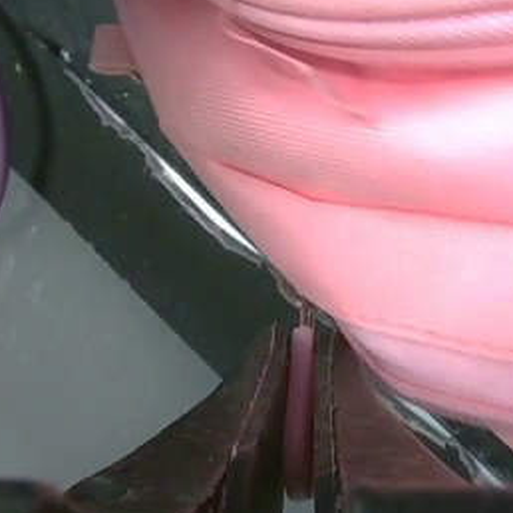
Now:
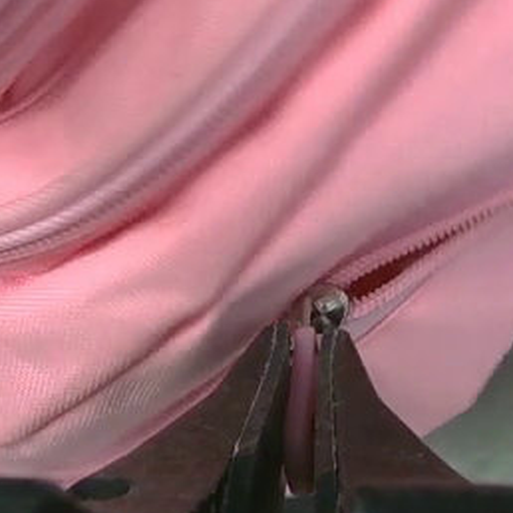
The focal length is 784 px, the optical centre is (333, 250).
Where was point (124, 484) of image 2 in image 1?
on the gripper
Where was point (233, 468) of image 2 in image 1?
on the gripper
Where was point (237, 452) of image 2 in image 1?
on the gripper
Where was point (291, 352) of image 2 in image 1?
on the gripper
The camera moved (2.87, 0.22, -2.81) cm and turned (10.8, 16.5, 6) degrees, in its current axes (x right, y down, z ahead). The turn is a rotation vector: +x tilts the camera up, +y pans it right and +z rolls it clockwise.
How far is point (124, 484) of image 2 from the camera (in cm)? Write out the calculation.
Same point in image 1: it moves with the camera, so can't triangulate
Depth ~ 7.6 cm
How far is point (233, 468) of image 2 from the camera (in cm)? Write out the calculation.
Same point in image 1: it moves with the camera, so can't triangulate
Depth ~ 8.2 cm
